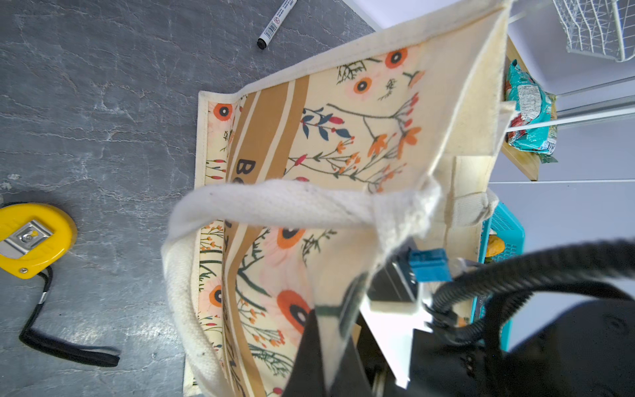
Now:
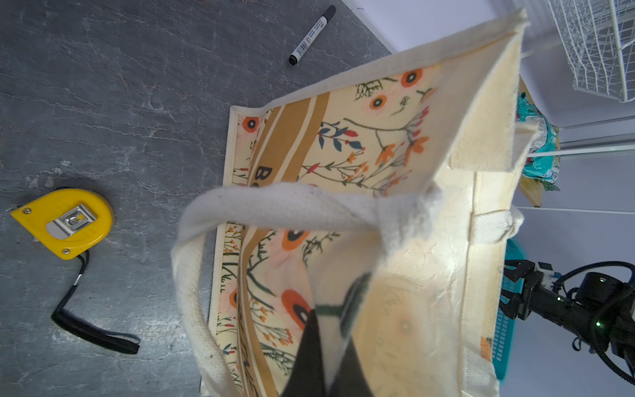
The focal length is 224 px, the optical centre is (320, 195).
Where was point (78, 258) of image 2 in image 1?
[40, 276]
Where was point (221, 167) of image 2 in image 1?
[191, 166]
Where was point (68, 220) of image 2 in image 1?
[22, 238]
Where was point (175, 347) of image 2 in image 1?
[159, 355]
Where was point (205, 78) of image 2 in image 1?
[164, 71]
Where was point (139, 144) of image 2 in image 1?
[96, 149]
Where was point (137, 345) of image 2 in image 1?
[117, 357]
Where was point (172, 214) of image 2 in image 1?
[142, 221]
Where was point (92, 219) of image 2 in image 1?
[48, 234]
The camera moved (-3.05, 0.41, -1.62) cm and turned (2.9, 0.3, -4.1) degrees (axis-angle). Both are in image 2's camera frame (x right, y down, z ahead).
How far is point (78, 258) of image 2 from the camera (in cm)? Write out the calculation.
In image 1: (40, 276)
Lens distortion: small
With the camera's turn undone = (40, 276) rotated by (-2.9, -0.3, 4.1) degrees = (26, 269)
Shift in x = 26 − 78 = -52 px
Pixels from centre = 26 − 320 = -294 px
Depth = (focal length × move right − pixels from centre × move ahead) / shift = (224 × (-3.05) − (-294) × (-1.62)) / (-52) = (-683.2 − 476.28) / (-52) = -1159.48 / (-52) = 22.3 cm
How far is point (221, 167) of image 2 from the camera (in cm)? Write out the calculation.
In image 1: (191, 166)
Lens distortion: small
With the camera's turn undone = (191, 166) rotated by (-2.9, -0.3, 4.1) degrees = (192, 168)
Shift in x = 192 − 221 = -29 px
Pixels from centre = 192 − 320 = -128 px
Depth = (focal length × move right − pixels from centre × move ahead) / shift = (224 × (-3.05) − (-128) × (-1.62)) / (-29) = (-683.2 − 207.36) / (-29) = -890.56 / (-29) = 30.7 cm
